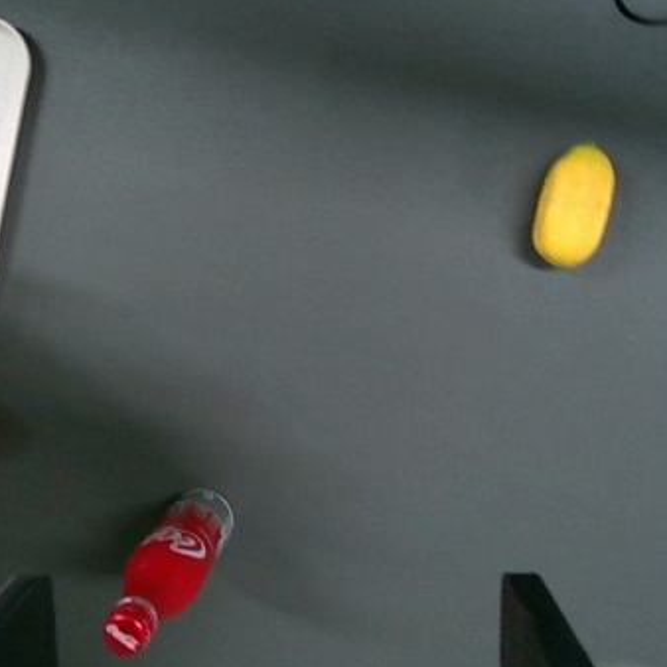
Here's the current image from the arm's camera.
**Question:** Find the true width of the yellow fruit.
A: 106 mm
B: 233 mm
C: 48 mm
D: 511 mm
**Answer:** C

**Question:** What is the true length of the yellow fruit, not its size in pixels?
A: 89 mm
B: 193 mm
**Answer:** A

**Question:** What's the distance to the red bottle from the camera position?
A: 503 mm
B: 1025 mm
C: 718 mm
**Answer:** A

